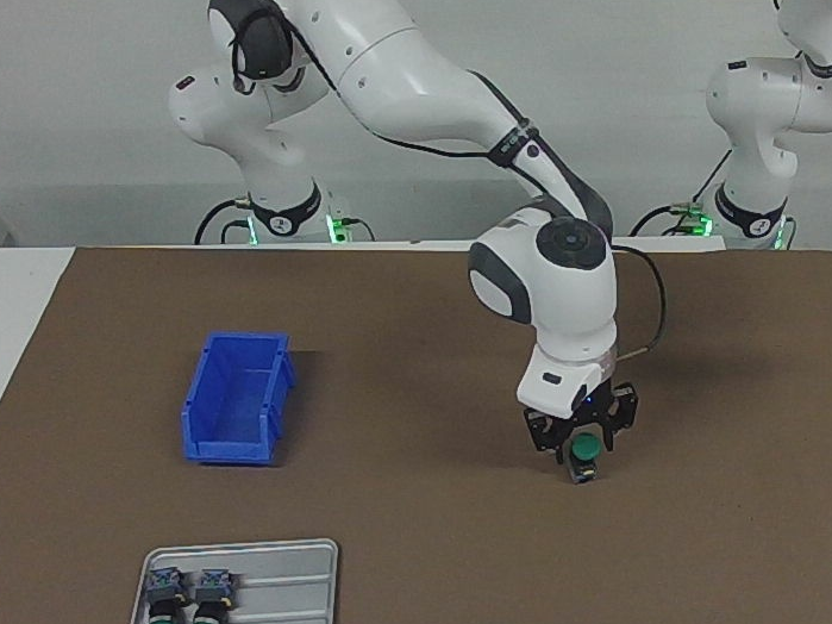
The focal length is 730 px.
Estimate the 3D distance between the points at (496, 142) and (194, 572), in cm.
62.3
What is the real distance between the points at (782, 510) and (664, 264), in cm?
47.1
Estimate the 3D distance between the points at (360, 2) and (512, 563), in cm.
65.0
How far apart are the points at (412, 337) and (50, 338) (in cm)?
54.6
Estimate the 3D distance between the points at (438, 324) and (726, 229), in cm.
56.9
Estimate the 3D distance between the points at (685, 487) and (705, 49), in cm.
110.8
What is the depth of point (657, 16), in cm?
155.9
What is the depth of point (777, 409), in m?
1.058
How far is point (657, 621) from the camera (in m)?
0.882
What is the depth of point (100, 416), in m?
1.034
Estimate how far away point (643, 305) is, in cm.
117.3
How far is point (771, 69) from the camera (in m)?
1.104
